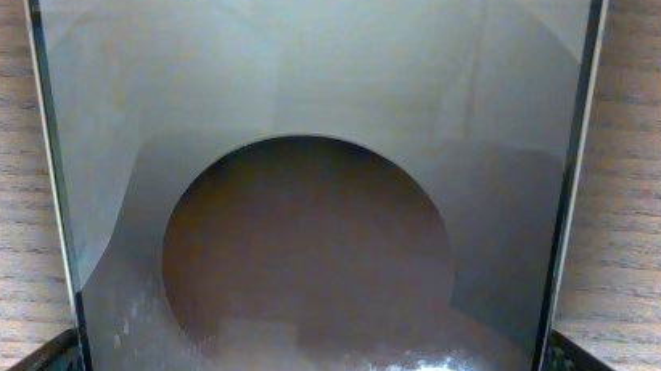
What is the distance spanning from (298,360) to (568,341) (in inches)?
1.87

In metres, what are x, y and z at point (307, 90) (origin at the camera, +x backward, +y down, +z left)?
(-0.076, -0.014, 0.003)

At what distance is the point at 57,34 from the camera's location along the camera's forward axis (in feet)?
0.24

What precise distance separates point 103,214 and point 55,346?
0.02 meters

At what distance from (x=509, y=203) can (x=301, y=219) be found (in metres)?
0.03

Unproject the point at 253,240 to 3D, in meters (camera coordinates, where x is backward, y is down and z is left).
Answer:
(-0.084, 0.009, 0.012)

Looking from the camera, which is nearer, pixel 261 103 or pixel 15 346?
pixel 261 103

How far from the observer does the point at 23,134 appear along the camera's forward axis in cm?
8.4

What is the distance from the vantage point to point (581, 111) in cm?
7.7

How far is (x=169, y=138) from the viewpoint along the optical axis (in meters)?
0.08

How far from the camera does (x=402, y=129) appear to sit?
3.06 inches

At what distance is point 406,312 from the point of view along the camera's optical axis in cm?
8.8

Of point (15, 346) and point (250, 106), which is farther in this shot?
point (15, 346)

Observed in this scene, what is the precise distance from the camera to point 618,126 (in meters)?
0.08

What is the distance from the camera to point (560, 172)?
80 millimetres

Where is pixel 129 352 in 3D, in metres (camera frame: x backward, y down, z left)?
(-0.090, 0.029, 0.035)

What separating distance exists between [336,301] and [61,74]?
5.5 centimetres

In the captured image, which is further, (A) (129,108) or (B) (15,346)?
(B) (15,346)

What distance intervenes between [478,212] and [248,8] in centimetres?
4.6

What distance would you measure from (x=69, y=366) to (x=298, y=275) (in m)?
0.04

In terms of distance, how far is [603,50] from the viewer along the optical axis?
7.9cm
